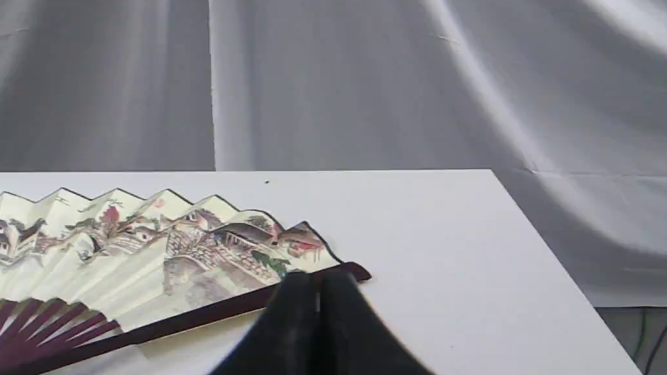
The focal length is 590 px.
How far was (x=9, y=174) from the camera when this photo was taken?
26.66 inches

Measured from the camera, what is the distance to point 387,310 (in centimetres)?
46.1

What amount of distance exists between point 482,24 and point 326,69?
1.246ft

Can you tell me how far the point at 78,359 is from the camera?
38.2 cm

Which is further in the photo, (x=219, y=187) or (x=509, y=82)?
(x=509, y=82)

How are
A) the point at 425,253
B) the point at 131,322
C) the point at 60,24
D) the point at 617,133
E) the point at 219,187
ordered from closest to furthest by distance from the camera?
the point at 131,322
the point at 425,253
the point at 219,187
the point at 60,24
the point at 617,133

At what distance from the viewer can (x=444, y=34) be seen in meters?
1.392

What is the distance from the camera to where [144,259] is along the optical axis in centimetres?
50.1

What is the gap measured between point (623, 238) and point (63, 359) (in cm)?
156.5

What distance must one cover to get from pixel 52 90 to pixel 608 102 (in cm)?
136.4

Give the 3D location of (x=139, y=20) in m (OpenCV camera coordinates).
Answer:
(-0.450, -0.387, 1.351)

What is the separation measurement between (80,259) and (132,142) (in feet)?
3.304

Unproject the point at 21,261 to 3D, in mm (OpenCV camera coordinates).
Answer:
(-273, 64, 513)

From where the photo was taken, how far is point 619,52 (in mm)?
1436

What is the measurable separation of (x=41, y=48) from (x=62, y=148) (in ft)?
0.828

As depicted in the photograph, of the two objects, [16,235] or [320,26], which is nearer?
[16,235]

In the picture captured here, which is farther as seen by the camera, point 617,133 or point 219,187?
point 617,133

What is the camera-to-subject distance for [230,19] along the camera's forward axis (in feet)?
4.443

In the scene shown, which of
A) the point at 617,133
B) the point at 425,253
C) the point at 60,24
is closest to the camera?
the point at 425,253

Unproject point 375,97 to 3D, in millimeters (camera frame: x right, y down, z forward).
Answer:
(104, -220, 1443)

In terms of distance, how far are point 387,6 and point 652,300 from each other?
3.678ft

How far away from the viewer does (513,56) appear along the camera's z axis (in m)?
1.424

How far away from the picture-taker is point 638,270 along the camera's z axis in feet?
5.474
